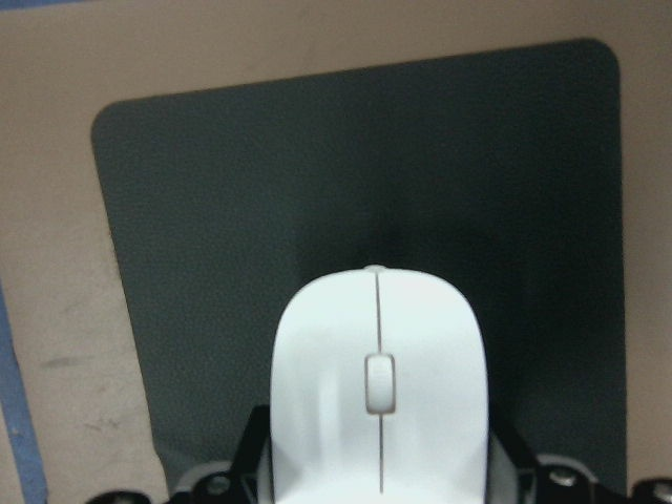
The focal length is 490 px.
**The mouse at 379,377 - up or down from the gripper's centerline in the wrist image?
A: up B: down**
A

